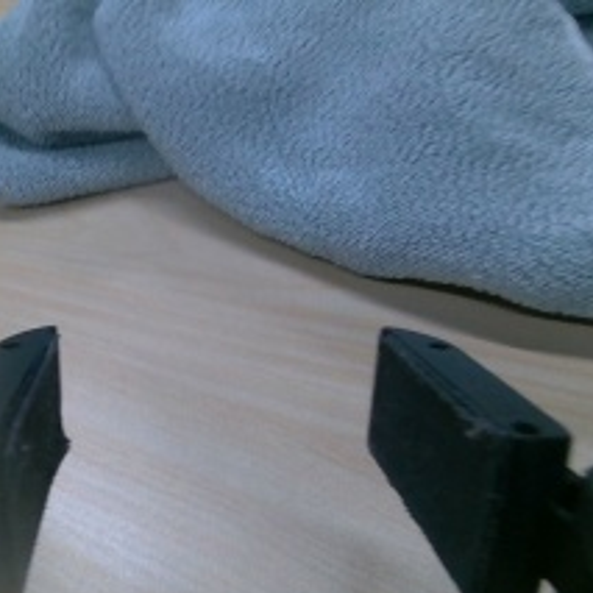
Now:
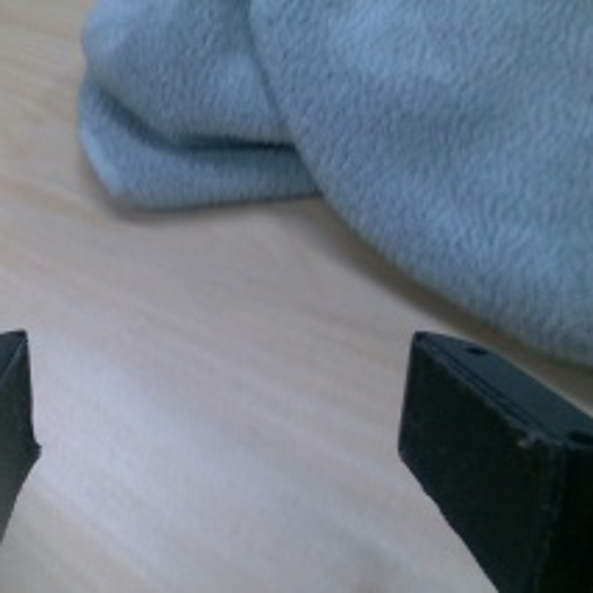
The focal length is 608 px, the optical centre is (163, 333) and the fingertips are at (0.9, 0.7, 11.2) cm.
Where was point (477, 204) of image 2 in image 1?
[300, 159]
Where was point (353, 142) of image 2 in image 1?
[188, 118]
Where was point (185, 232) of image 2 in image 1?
[55, 222]
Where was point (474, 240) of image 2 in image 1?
[299, 187]
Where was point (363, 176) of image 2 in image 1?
[200, 146]
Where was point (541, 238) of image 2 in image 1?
[351, 176]
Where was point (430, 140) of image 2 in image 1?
[254, 110]
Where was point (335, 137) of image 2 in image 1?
[172, 115]
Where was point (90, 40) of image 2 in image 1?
out of view
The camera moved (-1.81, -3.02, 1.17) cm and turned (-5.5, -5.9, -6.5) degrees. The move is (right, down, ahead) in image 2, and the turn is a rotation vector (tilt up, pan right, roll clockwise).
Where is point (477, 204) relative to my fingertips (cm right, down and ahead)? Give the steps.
In image 1: (300, 159)
Lens distortion: small
Without the rotation = (300, 159) rotated by (5.5, 5.9, 6.5) degrees = (397, 109)
Disparity in y = 109 - 204 = -95 px
Pixels from centre = 109 - 333 = -224 px
Depth = (focal length * move down - pixels from centre * move ahead) / disparity = (608 * (-3.02) - (-224) * 1.17) / (-95) = (-1836.16 - (-262.08)) / (-95) = -1574.08 / (-95) = 16.6 cm
Right of the camera = (x - centre x) * depth / focal length = (477 - 163) * 16.6 / 608 = 8.6 cm
Down from the camera = (y - centre y) * depth / focal length = (204 - 333) * 16.6 / 608 = -3.5 cm
From the fingertips = (right, down, depth) - fingertips = (8.6, -3.5, 16.6) - (0.9, 0.7, 11.2) = (7.7, -4.2, 5.4) cm
Between the fingers? no
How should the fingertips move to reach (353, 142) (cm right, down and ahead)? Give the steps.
In image 1: (188, 118)
Lens distortion: small
Without the rotation = (188, 118) rotated by (5.5, 5.9, 6.5) degrees = (282, 55)
Disparity in y = 55 - 142 = -87 px
Pixels from centre = 55 - 333 = -278 px
Depth = (focal length * move down - pixels from centre * move ahead) / disparity = (608 * (-3.02) - (-278) * 1.17) / (-87) = (-1836.16 - (-325.26)) / (-87) = -1510.9 / (-87) = 17.4 cm
Right of the camera = (x - centre x) * depth / focal length = (353 - 163) * 17.4 / 608 = 5.4 cm
Down from the camera = (y - centre y) * depth / focal length = (142 - 333) * 17.4 / 608 = -5.5 cm
From the fingertips = (right, down, depth) - fingertips = (5.4, -5.5, 17.4) - (0.9, 0.7, 11.2) = (4.5, -6.2, 6.2) cm
Between the fingers? no
